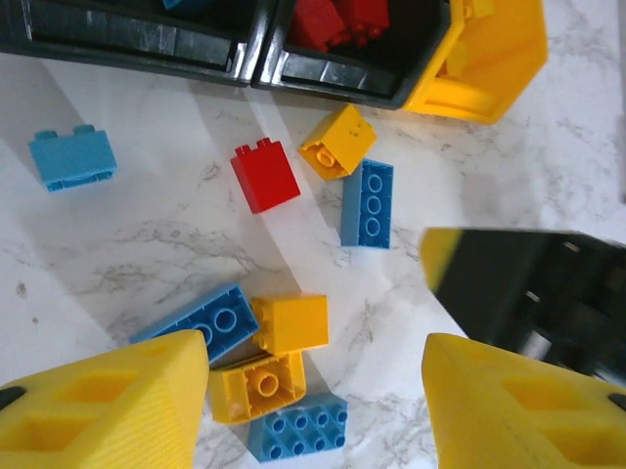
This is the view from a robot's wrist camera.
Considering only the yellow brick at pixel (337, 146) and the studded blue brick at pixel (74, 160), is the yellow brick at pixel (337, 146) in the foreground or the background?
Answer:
The background.
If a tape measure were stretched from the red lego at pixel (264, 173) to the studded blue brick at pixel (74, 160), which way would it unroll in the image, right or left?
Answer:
Left.
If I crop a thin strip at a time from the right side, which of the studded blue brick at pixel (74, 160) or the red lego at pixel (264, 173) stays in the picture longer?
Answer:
The studded blue brick.
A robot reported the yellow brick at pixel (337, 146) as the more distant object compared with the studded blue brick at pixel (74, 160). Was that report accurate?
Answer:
Yes.
